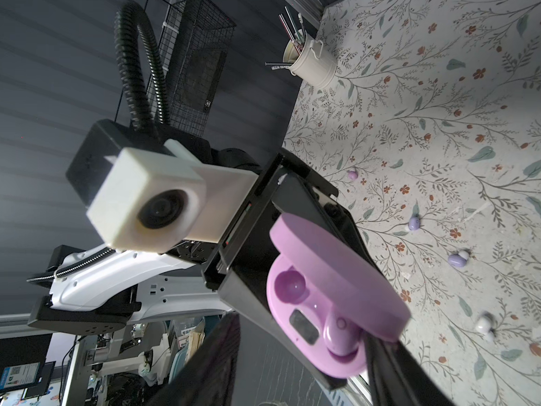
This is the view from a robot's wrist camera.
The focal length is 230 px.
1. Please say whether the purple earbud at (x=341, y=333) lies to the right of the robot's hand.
yep
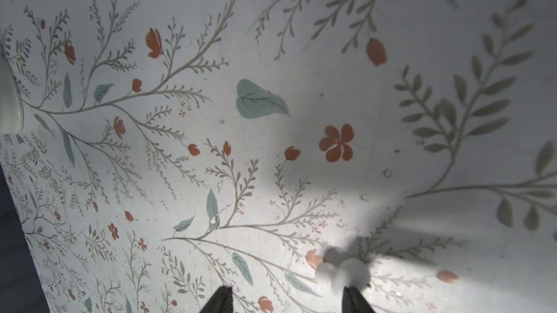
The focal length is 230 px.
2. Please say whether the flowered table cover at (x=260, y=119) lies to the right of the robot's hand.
nope
